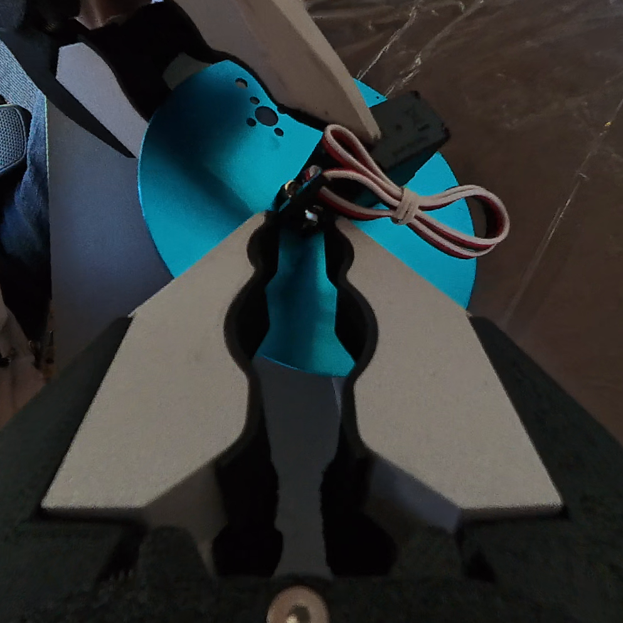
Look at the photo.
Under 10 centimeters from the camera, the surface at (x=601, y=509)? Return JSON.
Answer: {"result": true}
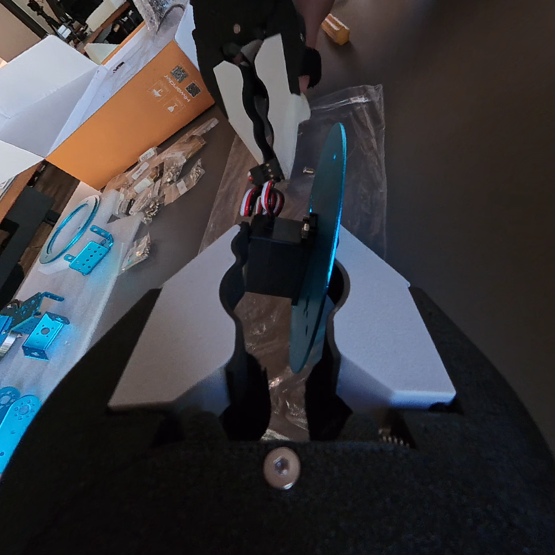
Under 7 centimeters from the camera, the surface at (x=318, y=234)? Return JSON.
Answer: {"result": false}
